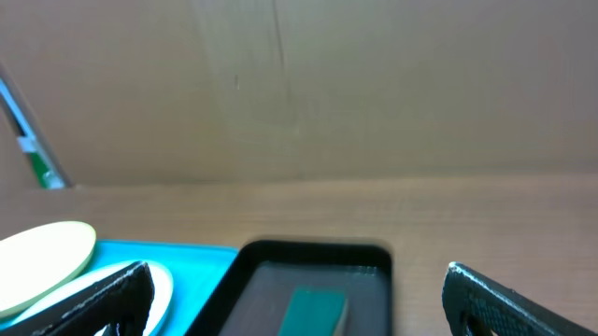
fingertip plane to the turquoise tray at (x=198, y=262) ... 27 centimetres.
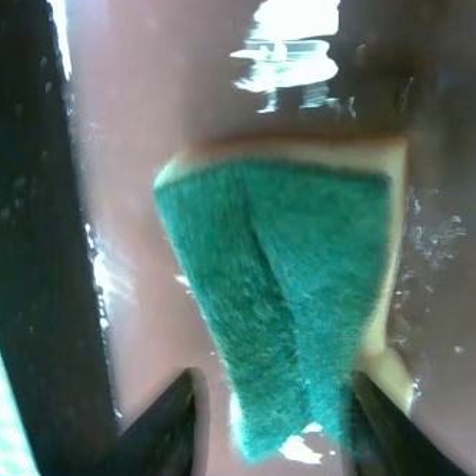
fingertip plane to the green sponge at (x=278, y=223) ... 2 centimetres.
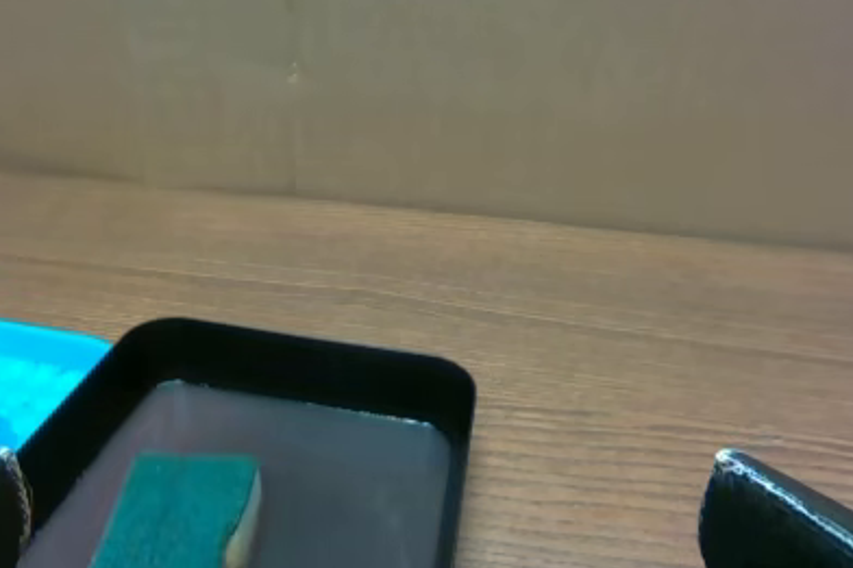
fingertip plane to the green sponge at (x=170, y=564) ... 11 centimetres.
